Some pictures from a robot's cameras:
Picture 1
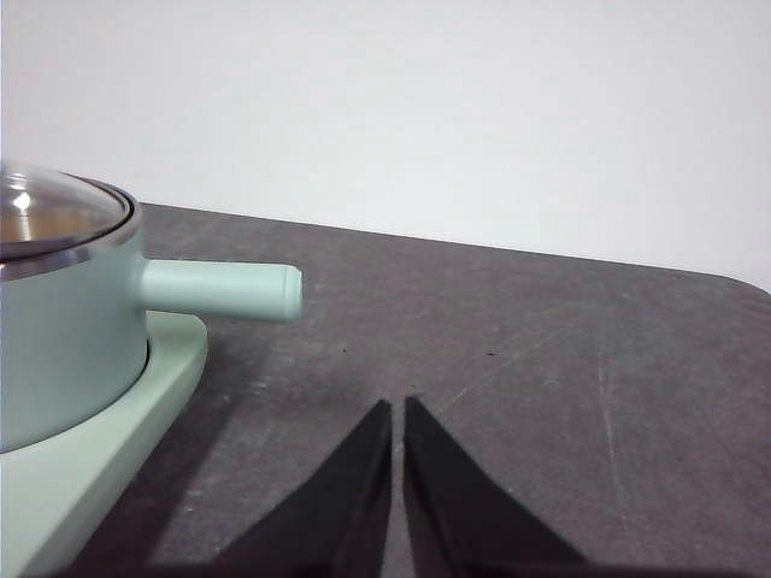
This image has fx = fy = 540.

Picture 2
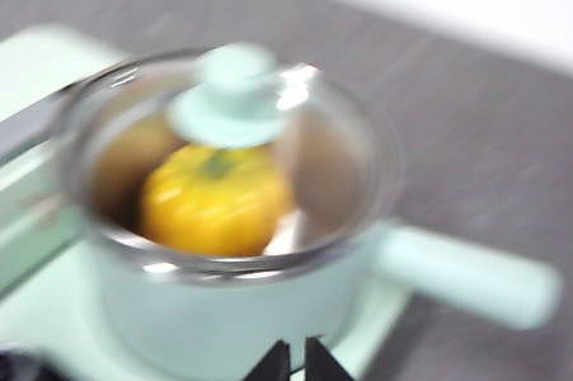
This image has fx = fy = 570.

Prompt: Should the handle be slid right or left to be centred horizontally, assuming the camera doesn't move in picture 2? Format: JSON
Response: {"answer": "left"}

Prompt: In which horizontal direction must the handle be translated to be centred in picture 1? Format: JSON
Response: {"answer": "right"}

